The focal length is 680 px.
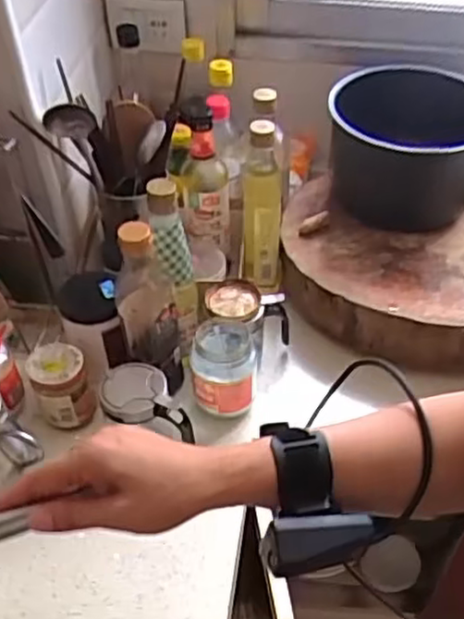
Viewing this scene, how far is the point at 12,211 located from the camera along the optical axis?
93.8 centimetres

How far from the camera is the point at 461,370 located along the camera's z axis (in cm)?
90.5

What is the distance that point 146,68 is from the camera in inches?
45.49

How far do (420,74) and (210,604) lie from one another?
0.81 m

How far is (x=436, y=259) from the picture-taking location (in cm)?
94.9

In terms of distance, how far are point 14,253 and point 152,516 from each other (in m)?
0.62

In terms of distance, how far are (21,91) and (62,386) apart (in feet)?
1.14

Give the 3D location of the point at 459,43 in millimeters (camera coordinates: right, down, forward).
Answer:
(337, -377, 1067)

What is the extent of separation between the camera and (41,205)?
3.150ft

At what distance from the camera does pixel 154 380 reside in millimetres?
804

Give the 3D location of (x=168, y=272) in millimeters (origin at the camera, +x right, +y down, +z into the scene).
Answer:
(-73, -38, 845)

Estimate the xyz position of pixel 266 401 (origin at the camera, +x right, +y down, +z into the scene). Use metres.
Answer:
(0.051, 0.137, 0.985)

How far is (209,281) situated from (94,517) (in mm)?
547

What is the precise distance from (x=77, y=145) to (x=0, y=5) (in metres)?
0.17

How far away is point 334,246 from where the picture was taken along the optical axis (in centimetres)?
98.0

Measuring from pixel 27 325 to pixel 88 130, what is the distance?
0.29 meters

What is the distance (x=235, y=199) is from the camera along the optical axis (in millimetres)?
1076

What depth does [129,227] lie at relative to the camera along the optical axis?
74.7cm
